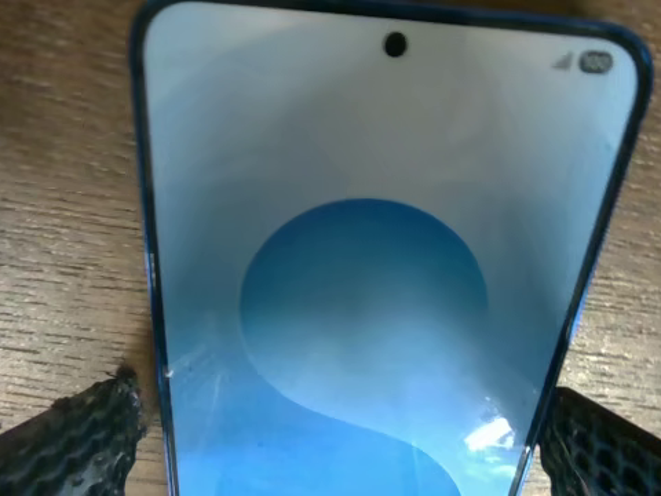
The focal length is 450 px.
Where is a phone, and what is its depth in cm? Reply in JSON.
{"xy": [387, 143], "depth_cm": 7.1}
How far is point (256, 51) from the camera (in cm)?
6.6
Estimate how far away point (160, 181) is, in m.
0.074
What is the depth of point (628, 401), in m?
0.100
